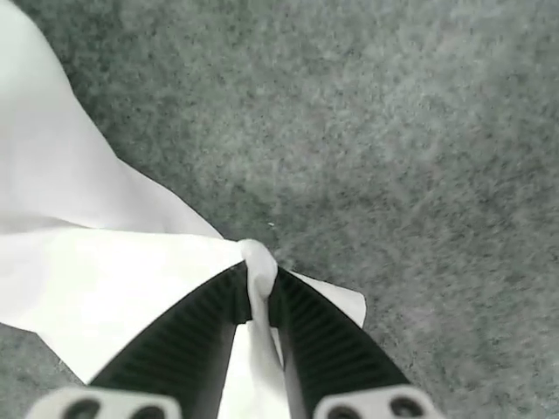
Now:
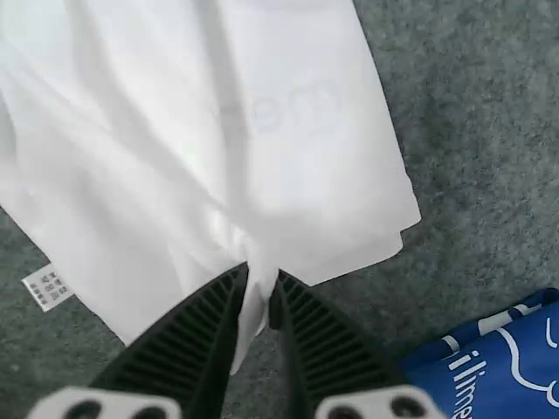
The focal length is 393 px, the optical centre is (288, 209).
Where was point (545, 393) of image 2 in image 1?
out of view
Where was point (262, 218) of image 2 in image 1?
out of view
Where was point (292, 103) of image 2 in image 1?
hidden
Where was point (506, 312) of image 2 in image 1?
out of view
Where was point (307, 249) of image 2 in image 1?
out of view
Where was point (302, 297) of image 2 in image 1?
on the gripper
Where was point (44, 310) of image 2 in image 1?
out of view
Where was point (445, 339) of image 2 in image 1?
out of view
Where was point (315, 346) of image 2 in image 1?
on the gripper
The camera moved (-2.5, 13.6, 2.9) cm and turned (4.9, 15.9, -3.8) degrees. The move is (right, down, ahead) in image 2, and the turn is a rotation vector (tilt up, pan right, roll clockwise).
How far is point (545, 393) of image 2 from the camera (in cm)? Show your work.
In image 1: out of view, so can't triangulate
Depth ≈ 21.9 cm
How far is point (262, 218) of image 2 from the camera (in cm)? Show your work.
In image 1: out of view, so can't triangulate
Depth ≈ 16.0 cm
